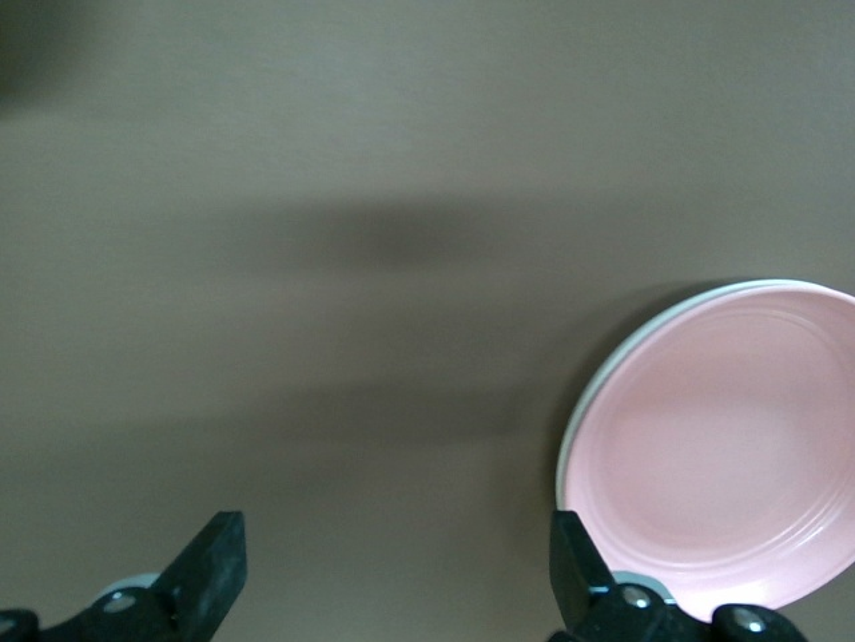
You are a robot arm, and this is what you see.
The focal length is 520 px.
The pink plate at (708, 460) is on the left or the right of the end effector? From what I can see, right.
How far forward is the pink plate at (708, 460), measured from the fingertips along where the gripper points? The pink plate at (708, 460): 0.125 m.
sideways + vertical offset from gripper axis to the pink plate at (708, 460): Move the gripper 0.167 m to the right and 0.024 m down.
